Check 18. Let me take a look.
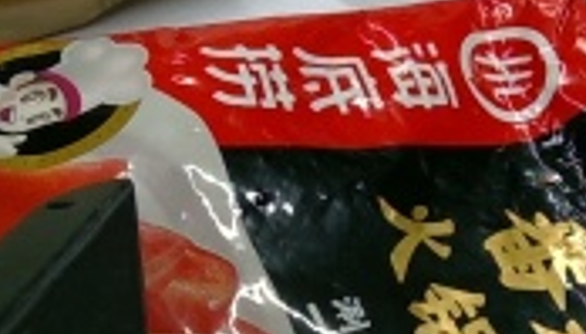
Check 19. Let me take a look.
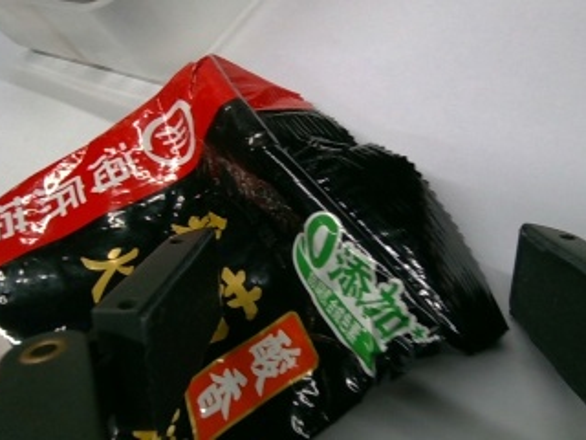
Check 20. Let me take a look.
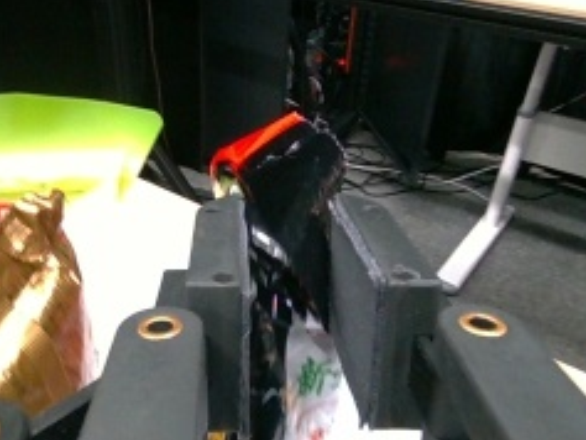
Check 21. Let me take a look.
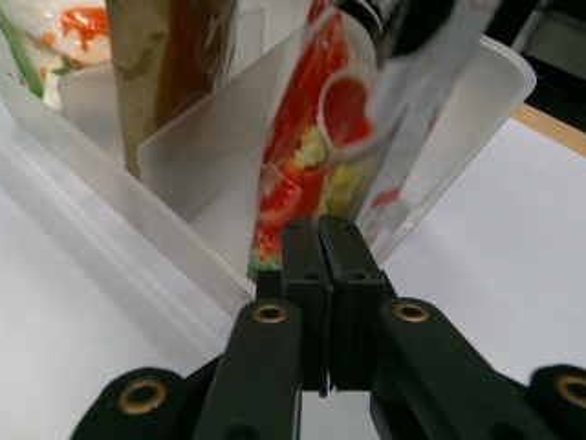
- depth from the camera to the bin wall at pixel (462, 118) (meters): 0.19
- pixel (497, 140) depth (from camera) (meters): 0.29
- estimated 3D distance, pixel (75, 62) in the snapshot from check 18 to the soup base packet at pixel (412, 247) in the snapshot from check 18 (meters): 0.08
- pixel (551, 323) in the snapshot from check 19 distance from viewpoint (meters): 0.07
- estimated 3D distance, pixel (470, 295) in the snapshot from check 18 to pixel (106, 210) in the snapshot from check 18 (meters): 0.08
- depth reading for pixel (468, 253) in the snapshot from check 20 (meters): 1.55
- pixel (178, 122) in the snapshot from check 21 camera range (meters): 0.15
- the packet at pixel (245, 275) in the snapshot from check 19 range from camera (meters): 0.11
